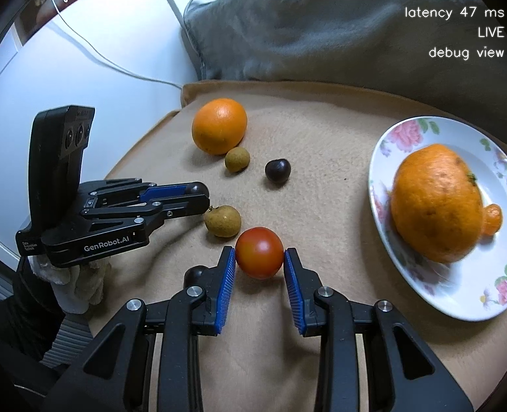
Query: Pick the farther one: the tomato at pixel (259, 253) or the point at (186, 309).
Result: tomato at pixel (259, 253)
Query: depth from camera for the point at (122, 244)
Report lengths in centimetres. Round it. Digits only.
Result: 11
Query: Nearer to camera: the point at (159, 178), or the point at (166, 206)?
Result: point at (166, 206)
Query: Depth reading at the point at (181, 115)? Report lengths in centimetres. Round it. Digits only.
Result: 36
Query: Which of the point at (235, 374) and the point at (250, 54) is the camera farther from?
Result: point at (250, 54)
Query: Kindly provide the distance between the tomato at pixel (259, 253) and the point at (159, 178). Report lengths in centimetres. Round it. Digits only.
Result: 21
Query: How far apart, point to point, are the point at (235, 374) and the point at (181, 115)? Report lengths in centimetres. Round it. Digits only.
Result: 42
